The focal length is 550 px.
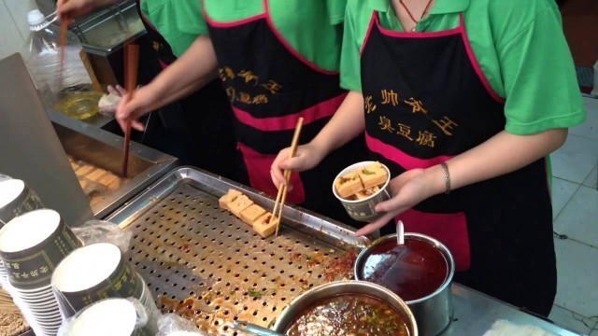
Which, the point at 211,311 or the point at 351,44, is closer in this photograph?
the point at 211,311

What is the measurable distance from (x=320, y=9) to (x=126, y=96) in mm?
688

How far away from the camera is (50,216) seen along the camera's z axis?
1018mm

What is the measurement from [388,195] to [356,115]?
0.42m

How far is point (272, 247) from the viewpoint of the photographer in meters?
1.30

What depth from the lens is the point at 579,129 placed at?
3277mm

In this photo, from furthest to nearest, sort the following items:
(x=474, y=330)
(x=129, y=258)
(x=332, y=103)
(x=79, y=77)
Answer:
(x=79, y=77), (x=332, y=103), (x=129, y=258), (x=474, y=330)

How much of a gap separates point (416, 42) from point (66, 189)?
0.95 m

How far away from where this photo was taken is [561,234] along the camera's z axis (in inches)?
104

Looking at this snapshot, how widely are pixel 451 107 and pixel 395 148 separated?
0.76 ft

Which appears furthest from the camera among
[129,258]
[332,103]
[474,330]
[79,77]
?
[79,77]

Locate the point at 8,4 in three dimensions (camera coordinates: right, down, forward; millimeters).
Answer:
(-1521, -859, 2896)

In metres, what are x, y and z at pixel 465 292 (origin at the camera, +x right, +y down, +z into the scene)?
(0.33, 0.24, 1.08)

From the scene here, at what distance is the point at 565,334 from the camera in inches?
38.1

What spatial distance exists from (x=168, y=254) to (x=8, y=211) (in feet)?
1.31

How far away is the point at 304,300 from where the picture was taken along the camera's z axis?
3.21ft

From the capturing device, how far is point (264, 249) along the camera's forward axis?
1.30m

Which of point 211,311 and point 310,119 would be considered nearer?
point 211,311

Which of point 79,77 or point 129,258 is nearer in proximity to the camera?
point 129,258

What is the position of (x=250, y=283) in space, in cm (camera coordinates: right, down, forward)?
(-11, 25, 121)

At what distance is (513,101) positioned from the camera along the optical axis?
1140 millimetres

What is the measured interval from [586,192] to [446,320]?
2194mm

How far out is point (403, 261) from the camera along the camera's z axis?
3.46ft
